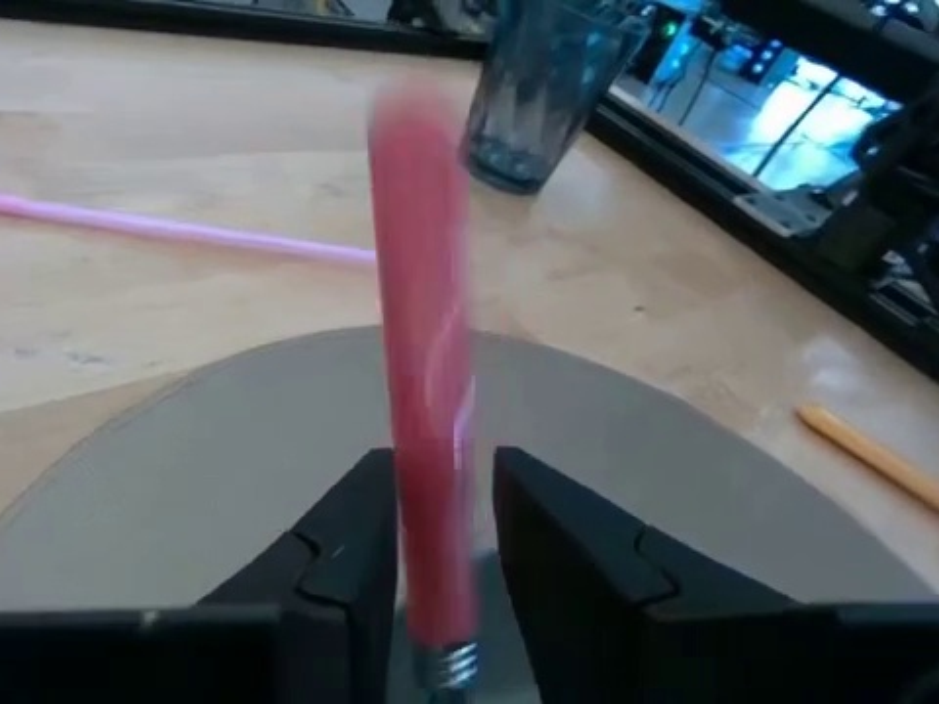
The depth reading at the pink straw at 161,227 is 278 millimeters.
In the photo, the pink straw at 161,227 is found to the left of the gripper.
